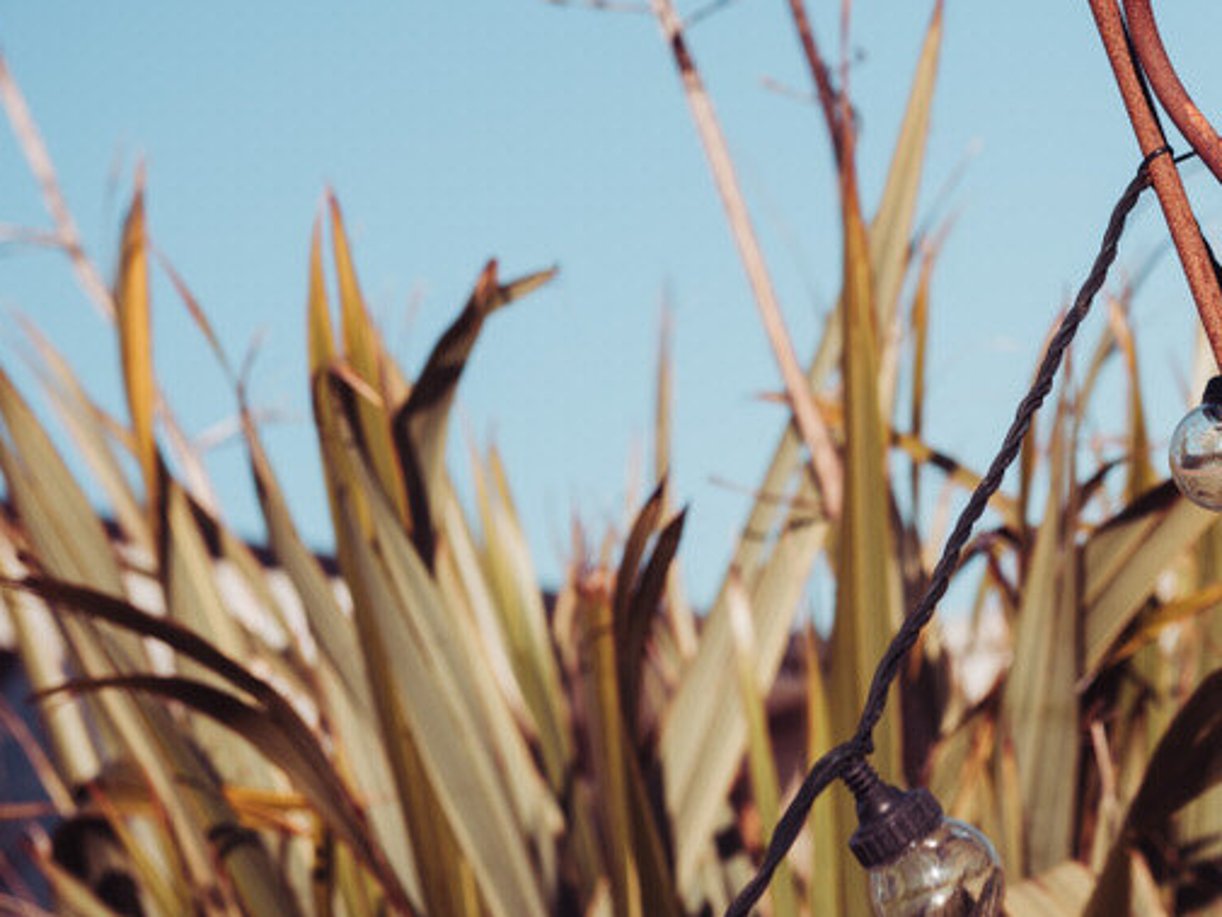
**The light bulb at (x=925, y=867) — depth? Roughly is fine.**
73 cm or so.

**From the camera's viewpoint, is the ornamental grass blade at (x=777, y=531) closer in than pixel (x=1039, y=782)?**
No

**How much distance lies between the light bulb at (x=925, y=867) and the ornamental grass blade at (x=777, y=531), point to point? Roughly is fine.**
Straight line: 56 cm.

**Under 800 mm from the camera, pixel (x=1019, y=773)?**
No

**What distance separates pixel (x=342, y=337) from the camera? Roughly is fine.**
123 cm.

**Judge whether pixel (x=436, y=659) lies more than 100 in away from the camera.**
No

